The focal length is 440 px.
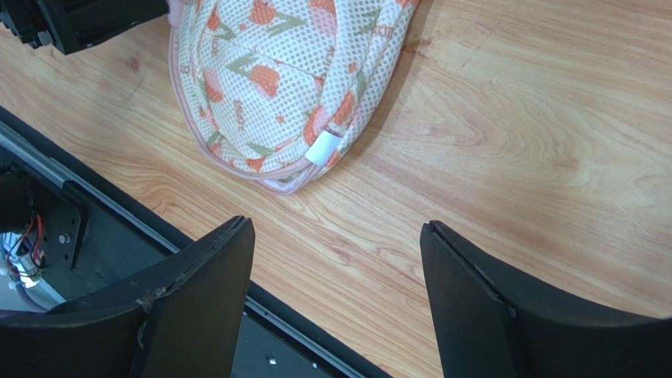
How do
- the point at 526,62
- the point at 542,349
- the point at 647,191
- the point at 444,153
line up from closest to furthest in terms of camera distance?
the point at 542,349 → the point at 647,191 → the point at 526,62 → the point at 444,153

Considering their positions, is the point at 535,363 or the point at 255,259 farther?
the point at 255,259

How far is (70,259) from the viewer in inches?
17.35

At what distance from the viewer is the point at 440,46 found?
254mm

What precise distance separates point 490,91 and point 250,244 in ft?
0.548

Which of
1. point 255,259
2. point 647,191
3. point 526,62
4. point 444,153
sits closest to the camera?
point 647,191

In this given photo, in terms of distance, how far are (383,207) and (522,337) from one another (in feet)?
0.706

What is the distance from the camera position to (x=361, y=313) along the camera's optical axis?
0.976 feet

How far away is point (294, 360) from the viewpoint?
0.327 metres

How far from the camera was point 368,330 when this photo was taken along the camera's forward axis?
0.296 meters

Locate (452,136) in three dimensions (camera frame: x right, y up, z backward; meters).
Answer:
(0.069, 0.031, -0.256)

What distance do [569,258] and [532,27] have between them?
126mm

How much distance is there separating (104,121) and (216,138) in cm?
16.5

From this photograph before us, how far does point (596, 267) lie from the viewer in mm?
227

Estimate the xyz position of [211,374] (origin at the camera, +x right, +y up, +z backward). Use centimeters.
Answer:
(-3.0, -4.5, -10.7)

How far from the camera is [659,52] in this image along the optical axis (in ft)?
0.672

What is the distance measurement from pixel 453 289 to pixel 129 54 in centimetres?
38.2

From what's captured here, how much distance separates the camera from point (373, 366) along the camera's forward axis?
298 mm

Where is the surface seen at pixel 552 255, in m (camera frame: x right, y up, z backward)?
(0.118, -0.036, -0.237)

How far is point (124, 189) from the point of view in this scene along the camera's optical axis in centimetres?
40.7

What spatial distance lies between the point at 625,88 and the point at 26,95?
21.90 inches

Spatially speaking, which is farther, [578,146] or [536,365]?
[578,146]

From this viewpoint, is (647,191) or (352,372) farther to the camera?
(352,372)
